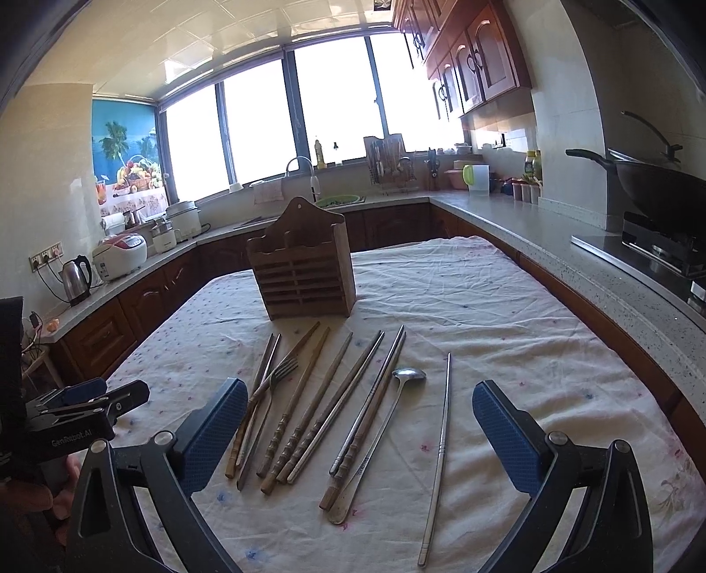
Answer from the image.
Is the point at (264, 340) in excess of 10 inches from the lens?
Yes
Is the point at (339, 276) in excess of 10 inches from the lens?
Yes
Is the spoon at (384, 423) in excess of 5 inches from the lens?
Yes
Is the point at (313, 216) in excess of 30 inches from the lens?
No
